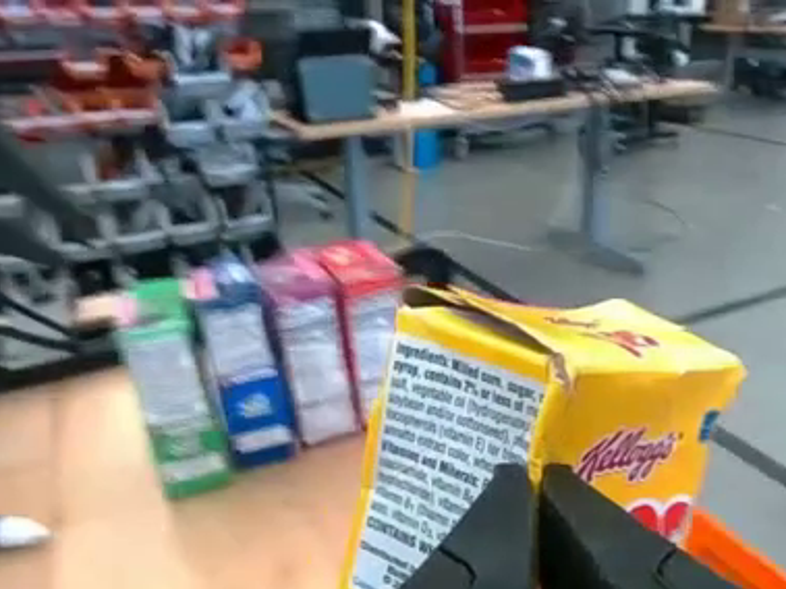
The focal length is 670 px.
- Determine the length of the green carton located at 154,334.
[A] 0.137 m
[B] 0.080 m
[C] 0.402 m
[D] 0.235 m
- A
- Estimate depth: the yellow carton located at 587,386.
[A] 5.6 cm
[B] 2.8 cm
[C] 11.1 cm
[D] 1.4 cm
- C
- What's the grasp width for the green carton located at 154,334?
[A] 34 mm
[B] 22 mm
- A
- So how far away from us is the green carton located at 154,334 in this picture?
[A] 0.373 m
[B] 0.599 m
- A
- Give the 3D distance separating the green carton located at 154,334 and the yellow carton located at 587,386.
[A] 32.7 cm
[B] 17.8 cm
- A
